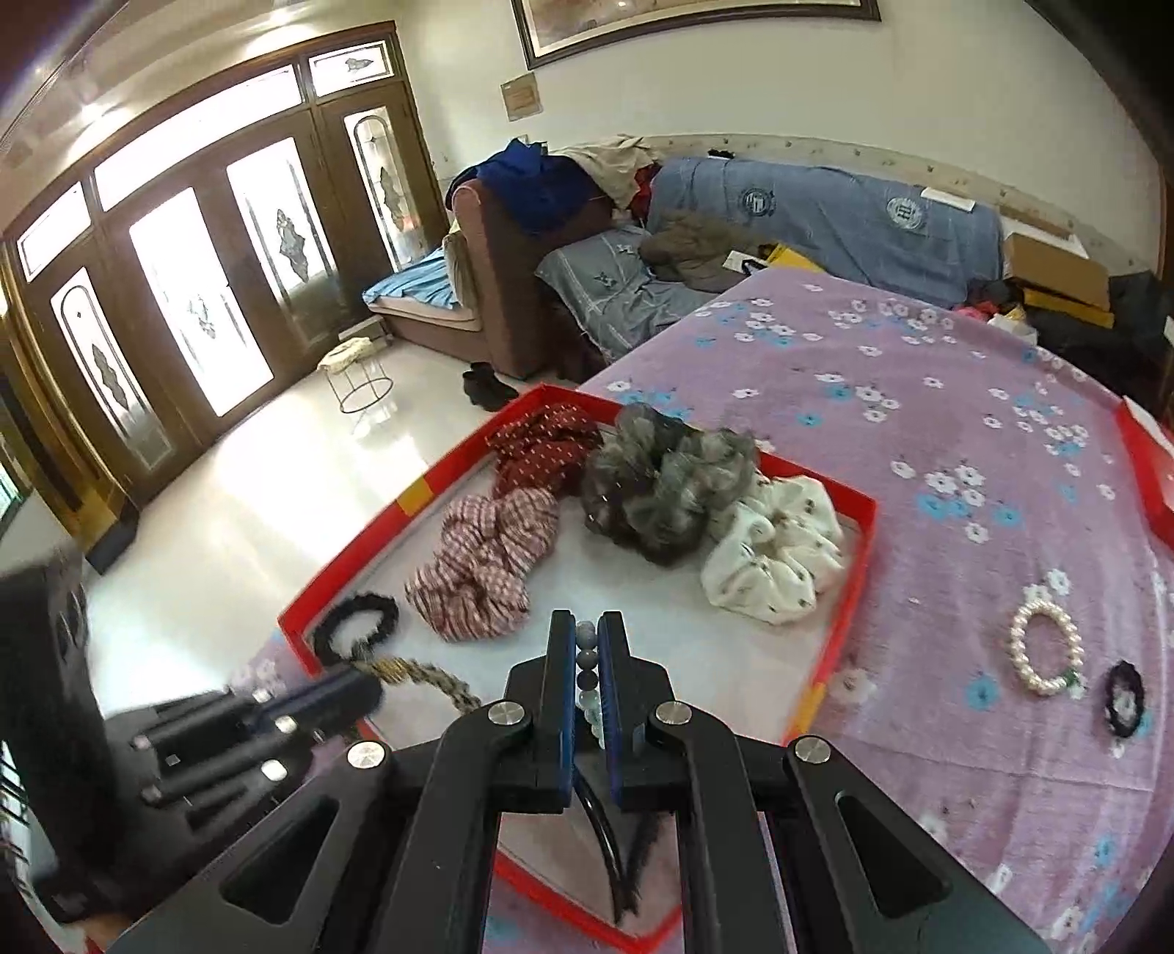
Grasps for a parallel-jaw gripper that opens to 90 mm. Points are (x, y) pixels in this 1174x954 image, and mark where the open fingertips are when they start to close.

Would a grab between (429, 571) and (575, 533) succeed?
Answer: Yes

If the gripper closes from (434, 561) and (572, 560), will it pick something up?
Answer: Yes

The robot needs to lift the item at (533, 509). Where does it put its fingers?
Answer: [[439, 541], [573, 559]]

